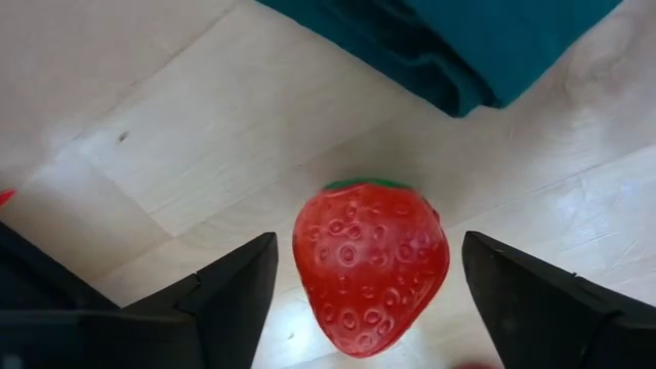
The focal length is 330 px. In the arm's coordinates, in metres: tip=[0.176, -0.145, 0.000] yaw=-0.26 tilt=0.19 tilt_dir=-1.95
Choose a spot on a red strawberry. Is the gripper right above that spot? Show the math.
Red strawberry: at (370, 241)
Spot straight below the gripper: (361, 245)
Error right in the picture ~ 0.000 m
Error up in the picture ~ 0.018 m
Picture right, in the arm's axes = (cos(yaw), sin(yaw)) = (cos(-0.26), sin(-0.26)) = (0.966, -0.257)
Picture up, in the arm's axes = (-sin(yaw), cos(yaw)) = (0.257, 0.966)
Move = error right * picture right + error up * picture up = 0.000 * (0.966, -0.257) + 0.018 * (0.257, 0.966) = (0.005, 0.017) m
New position = tip + move = (0.176, -0.145) + (0.005, 0.017) = (0.181, -0.128) m
Distance to move = sqrt(0.005**2 + 0.017**2) = 0.018 m
Lined up (within 0.02 m)? 0.018 < 0.02, so yes
